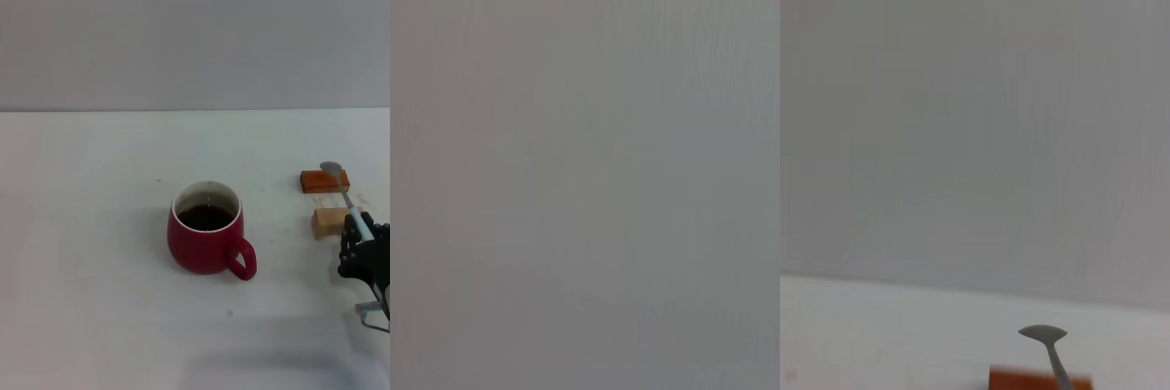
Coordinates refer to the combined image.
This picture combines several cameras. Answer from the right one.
Operator: Can you tell how far the spoon bowl at 1045,335 is from the camera? Use inches.
Robot: 15.3
Operator: Report the depth value at pixel 1007,84. Use inches.
Robot: 15.9
Operator: What's the distance to pixel 818,232 from the camera position? Use inches.
Robot: 17.8
Operator: What's the range from the camera to pixel 1090,144? Use inches.
Robot: 16.2
Operator: depth check: pixel 1147,201 beyond pixel 953,365?
Robot: yes
Operator: Give an estimate of the distance between the spoon bowl at 1045,335 and pixel 1007,84. Use inches.
Robot: 8.0
Operator: How far is pixel 1130,46 to pixel 1147,201? Use inches.
Robot: 5.0
Operator: How far is pixel 1145,227 from where the picture was taken? Use inches.
Robot: 16.8
